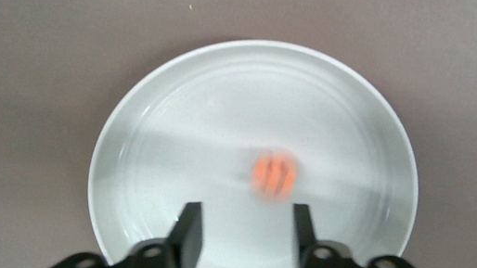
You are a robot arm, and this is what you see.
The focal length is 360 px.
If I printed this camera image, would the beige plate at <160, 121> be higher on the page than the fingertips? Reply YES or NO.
YES
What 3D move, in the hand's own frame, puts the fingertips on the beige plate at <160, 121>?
5.8 centimeters left, 3.6 centimeters up and 6.1 centimeters forward
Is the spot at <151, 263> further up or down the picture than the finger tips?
down
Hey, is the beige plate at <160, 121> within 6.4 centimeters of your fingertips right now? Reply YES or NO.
NO
